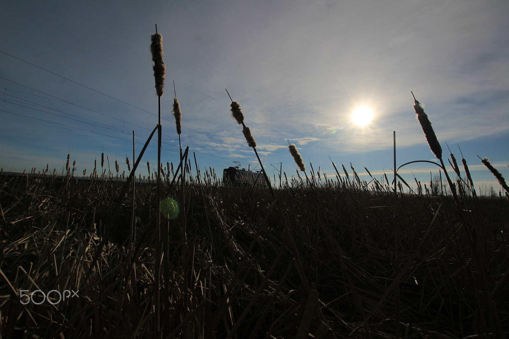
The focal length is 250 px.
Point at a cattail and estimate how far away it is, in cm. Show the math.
Location: (427, 129)
Edges: (412, 93), (440, 158)
Size in pixels = sqrt((440 - 412)^2 + (158 - 93)^2) = 71 px
Real size: about 24.1 cm
Distance = focal length * real size / size in pixels = 250 * 24.1 / 71 = 84.9 cm
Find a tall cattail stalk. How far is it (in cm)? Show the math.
Location: (160, 91)
Edges: (157, 35), (157, 330)
Size in pixels = 330 - 35 = 295 px
Real size: about 94.7 cm
Distance = focal length * real size / size in pixels = 250 * 94.7 / 295 = 80.3 cm
